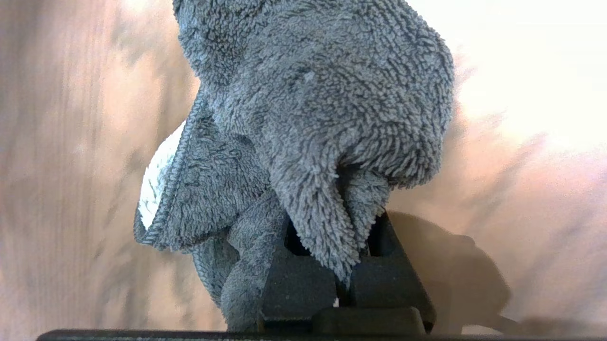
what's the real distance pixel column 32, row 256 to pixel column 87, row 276 Roughly 54 millimetres.
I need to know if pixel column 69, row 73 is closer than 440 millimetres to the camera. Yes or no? Yes.
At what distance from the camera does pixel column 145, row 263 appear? Roughly 216 millimetres.
